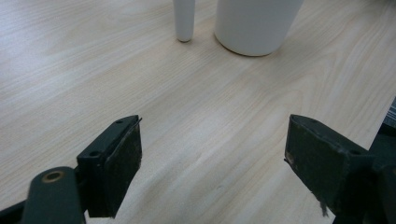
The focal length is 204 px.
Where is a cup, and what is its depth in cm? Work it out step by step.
Position in the image: (254, 23)
Opposite edges: (215, 28), (289, 28)
Apparent span = 289 − 215 = 74 px
Physical span ≈ 6.7 cm
Distance = focal length × physical span ÷ apparent span = 204 × 6.7 ÷ 74 = 18.5 cm
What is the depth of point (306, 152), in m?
0.080
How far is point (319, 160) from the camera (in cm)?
7.3
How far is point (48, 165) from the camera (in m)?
0.123
